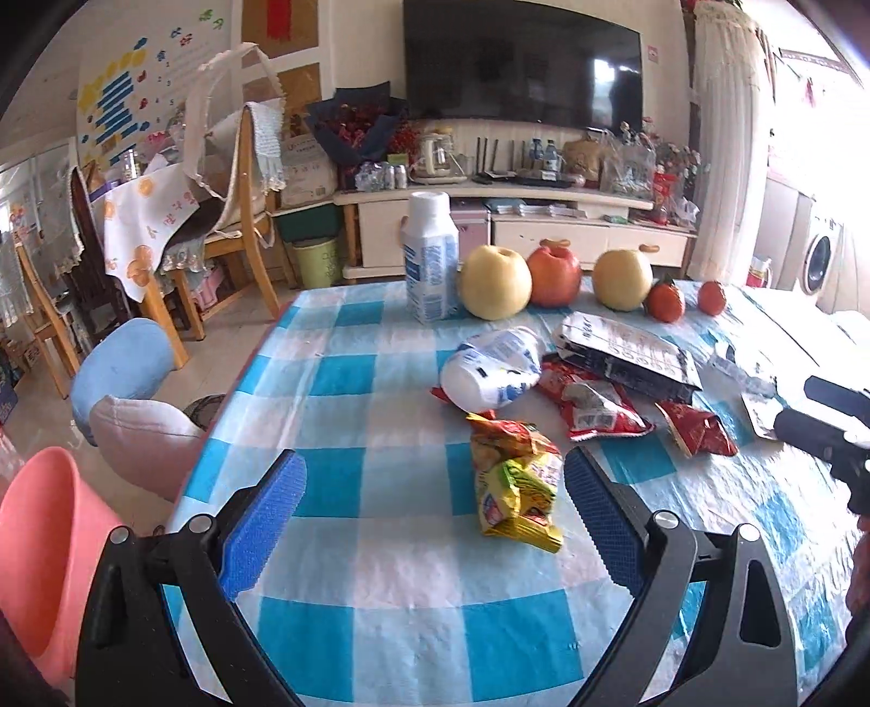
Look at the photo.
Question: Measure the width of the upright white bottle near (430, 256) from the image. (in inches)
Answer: I'd put it at 2.2 in.

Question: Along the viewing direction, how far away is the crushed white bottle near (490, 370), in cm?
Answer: About 21.8 cm from the camera.

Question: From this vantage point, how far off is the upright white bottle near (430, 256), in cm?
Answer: I'd estimate 31.7 cm.

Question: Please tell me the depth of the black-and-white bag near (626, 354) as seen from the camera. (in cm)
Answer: It's roughly 24.6 cm from the lens.

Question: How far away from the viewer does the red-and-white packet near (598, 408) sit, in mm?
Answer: I'd say 208 mm.

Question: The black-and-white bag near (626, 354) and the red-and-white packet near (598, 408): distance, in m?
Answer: About 0.071 m, straight-line.

